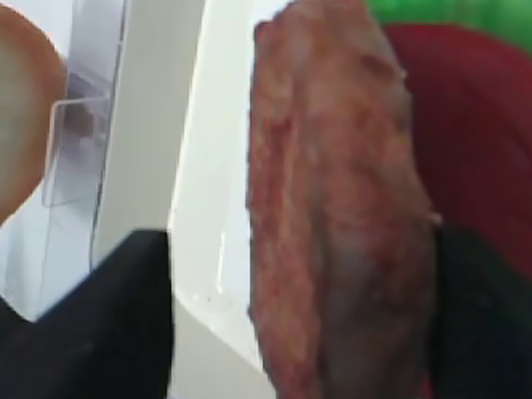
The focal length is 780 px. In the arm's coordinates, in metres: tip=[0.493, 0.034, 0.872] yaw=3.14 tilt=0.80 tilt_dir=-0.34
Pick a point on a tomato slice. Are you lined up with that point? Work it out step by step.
Tomato slice: pixel (513, 164)
Going straight down, the gripper lands at: (299, 280)
Error right in the image: about 0.009 m
Error up in the image: about 0.013 m
Image right, in the arm's axes = (cos(yaw), sin(yaw)) = (cos(3.14), sin(3.14)) = (-1.000, 0.002)
Image up, in the arm's axes = (-sin(yaw), cos(yaw)) = (-0.002, -1.000)
Move = error right * image right + error up * image up = 0.009 * (-1.000, 0.002) + 0.013 * (-0.002, -1.000) = (-0.009, -0.013) m
Goal = tip + move = (0.493, 0.034) + (-0.009, -0.013) = (0.484, 0.021) m
Distance to move = sqrt((-0.009)^2 + (-0.013)^2) = 0.016 m
Lined up (within 0.02 m)? 0.016 < 0.02, so yes
